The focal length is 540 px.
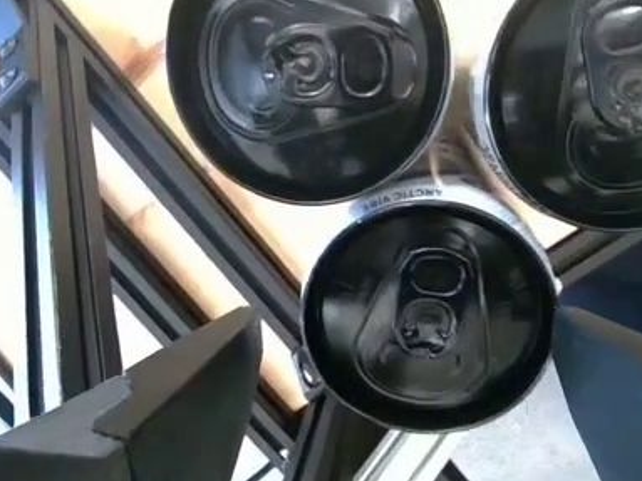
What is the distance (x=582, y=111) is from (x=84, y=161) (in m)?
0.168

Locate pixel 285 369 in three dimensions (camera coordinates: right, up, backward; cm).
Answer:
(-1.8, -7.0, -29.7)

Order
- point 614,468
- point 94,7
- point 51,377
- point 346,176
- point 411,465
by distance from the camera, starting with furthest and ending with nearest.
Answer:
point 94,7, point 411,465, point 51,377, point 346,176, point 614,468

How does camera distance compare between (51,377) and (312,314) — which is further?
(51,377)

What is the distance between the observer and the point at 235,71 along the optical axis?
10.9 centimetres

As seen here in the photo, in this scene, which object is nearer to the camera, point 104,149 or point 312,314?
point 312,314

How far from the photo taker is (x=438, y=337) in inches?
4.64

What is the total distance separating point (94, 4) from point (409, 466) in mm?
248

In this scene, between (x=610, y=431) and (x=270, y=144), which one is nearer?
(x=610, y=431)

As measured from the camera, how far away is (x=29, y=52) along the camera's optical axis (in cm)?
21.7

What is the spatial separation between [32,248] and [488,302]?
0.138 meters

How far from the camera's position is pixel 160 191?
0.902ft

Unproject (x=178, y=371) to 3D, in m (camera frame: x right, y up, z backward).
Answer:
(-0.020, -0.018, -0.077)

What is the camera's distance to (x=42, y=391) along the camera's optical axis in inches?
5.83

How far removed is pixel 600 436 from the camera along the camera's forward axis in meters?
0.086

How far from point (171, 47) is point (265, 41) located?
1.9cm

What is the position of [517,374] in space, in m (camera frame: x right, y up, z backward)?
(0.044, -0.030, -0.117)

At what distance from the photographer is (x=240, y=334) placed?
93 millimetres

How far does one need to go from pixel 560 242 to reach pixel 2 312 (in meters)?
0.319

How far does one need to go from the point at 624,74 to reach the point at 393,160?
0.046 m

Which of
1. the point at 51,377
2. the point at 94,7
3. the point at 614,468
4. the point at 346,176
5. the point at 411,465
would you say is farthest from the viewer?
the point at 94,7

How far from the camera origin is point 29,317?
0.162 m

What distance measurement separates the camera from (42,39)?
0.225 meters
